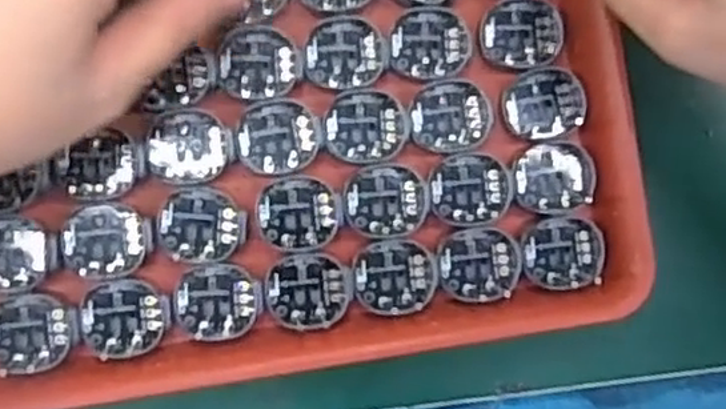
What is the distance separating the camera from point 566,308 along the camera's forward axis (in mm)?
310

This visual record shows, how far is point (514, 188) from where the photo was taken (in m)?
0.312

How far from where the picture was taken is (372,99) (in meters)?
0.307

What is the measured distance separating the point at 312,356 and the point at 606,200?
0.375ft

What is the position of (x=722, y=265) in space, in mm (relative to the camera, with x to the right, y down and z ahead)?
(142, 24, 358)

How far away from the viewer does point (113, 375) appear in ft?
0.958

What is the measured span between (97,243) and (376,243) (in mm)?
92

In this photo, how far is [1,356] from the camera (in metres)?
0.291

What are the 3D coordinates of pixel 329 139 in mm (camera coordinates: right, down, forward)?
(-11, -22, 304)

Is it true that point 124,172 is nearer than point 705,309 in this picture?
Yes

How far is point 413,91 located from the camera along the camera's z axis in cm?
30.9

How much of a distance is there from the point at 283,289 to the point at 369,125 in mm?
62

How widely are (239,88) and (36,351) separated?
107mm

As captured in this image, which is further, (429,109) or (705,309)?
(705,309)

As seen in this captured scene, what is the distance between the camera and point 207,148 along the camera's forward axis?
0.982 ft

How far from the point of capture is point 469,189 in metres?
0.310

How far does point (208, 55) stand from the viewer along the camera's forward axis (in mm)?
300

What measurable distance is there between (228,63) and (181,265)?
69 millimetres

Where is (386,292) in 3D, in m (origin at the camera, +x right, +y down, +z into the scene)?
(0.008, 0.030, 0.307)
